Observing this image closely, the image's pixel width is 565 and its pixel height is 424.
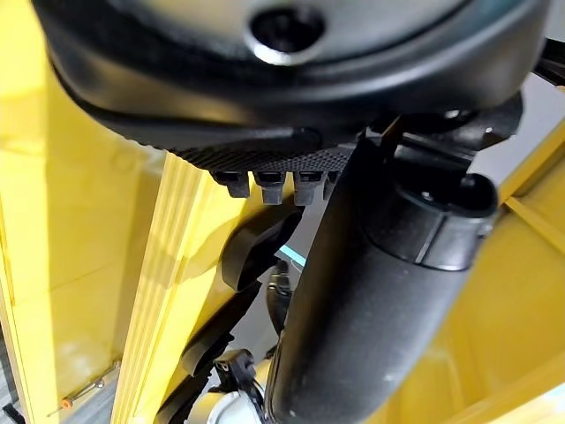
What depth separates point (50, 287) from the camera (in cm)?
60.0

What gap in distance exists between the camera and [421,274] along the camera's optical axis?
0.069m

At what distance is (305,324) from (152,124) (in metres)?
0.074

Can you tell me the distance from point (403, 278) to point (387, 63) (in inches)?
1.98

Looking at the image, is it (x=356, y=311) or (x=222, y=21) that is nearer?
(x=222, y=21)

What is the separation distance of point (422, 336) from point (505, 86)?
6.6 cm

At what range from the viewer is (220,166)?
9.1 centimetres

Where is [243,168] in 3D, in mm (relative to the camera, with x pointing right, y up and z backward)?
(-18, 19, -92)

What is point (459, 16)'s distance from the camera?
0.142ft

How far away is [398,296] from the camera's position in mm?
73

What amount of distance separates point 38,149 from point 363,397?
0.586 metres

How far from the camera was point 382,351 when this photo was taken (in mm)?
80

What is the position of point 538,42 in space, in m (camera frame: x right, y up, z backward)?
(0.044, 0.033, -0.048)

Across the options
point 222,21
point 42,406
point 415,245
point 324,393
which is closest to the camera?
point 222,21

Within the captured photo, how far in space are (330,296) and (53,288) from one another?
2.557 feet

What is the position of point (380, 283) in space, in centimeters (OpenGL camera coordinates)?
(2.3, -1.6, -7.3)

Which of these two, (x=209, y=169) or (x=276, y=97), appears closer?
(x=276, y=97)

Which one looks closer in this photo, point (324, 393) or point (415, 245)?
point (415, 245)

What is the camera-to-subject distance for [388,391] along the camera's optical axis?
0.087m

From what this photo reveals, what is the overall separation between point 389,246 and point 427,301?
0.78 inches

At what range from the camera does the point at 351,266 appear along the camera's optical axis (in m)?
0.074

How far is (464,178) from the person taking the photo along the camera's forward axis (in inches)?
2.54

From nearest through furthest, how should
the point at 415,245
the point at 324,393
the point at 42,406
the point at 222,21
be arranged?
the point at 222,21 → the point at 415,245 → the point at 324,393 → the point at 42,406
